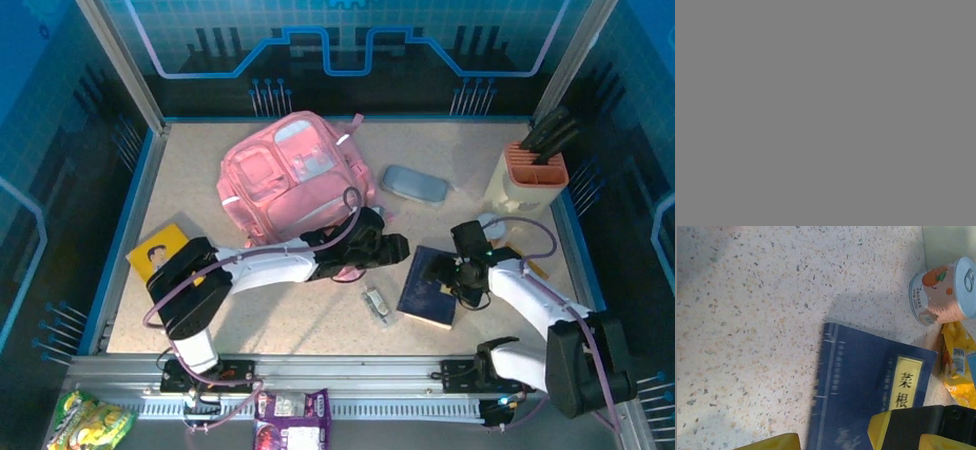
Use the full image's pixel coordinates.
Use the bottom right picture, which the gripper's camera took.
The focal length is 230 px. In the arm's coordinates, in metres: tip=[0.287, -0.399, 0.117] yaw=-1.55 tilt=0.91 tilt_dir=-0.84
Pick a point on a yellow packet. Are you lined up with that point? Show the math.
Yellow packet: at (957, 358)
Going straight down, the gripper lands at: (764, 415)
Gap right in the picture ≈ 0.229 m
Gap up in the picture ≈ 0.054 m
Picture right, in the arm's axes = (cos(yaw), sin(yaw)) = (cos(-1.55), sin(-1.55)) = (0.021, -1.000)
Picture up, in the arm's axes = (-sin(yaw), cos(yaw)) = (1.000, 0.021)
Move = gap right * picture right + gap up * picture up = 0.229 * (0.021, -1.000) + 0.054 * (1.000, 0.021) = (0.059, -0.228) m
Target = tip + move = (0.287, -0.399) + (0.059, -0.228) = (0.346, -0.627) m
Distance to move = sqrt(0.059^2 + (-0.228)^2) = 0.236 m
Lined up (within 0.02 m)? 0.236 >= 0.02, so no
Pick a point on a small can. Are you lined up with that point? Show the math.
Small can: at (945, 290)
Going straight down, the gripper lands at: (764, 415)
Gap right in the picture ≈ 0.184 m
Gap up in the picture ≈ 0.131 m
Picture right, in the arm's axes = (cos(yaw), sin(yaw)) = (cos(-1.55), sin(-1.55)) = (0.021, -1.000)
Picture up, in the arm's axes = (-sin(yaw), cos(yaw)) = (1.000, 0.021)
Move = gap right * picture right + gap up * picture up = 0.184 * (0.021, -1.000) + 0.131 * (1.000, 0.021) = (0.135, -0.181) m
Target = tip + move = (0.287, -0.399) + (0.135, -0.181) = (0.422, -0.580) m
Distance to move = sqrt(0.135^2 + (-0.181)^2) = 0.226 m
Lined up (within 0.02 m)? 0.226 >= 0.02, so no
